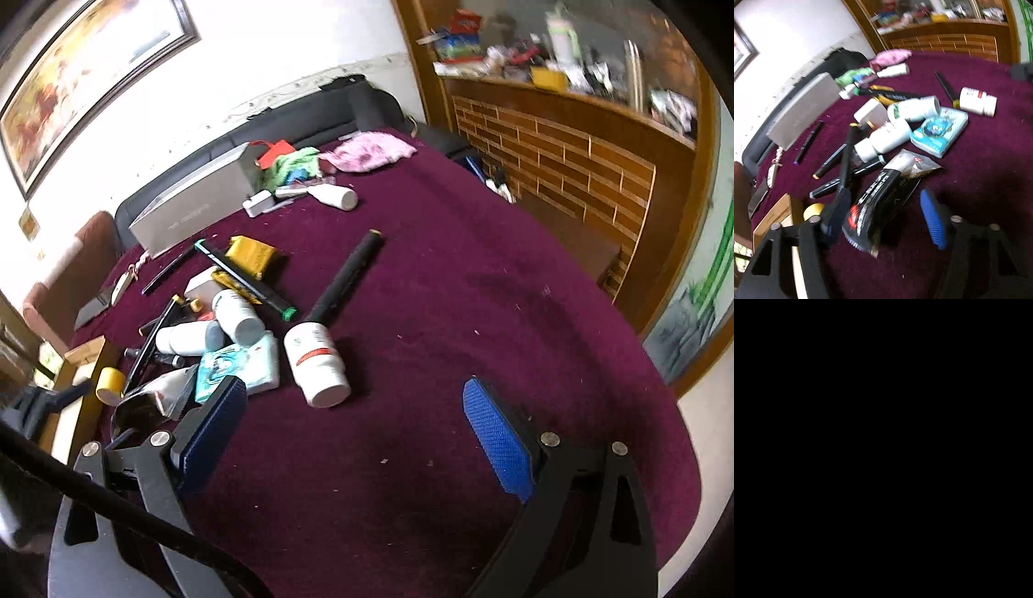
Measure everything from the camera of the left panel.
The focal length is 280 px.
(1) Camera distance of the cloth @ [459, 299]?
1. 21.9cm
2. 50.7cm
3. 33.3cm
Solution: 1
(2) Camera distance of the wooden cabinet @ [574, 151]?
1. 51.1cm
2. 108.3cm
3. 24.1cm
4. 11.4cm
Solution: 1
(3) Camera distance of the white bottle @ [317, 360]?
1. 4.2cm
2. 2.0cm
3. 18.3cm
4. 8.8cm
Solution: 3
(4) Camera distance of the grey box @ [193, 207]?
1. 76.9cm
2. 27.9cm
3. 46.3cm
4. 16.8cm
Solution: 3
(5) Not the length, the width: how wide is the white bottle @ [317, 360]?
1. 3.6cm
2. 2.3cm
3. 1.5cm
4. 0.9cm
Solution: 1
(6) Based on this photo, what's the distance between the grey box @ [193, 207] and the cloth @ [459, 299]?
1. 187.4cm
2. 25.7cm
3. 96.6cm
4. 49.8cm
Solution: 4
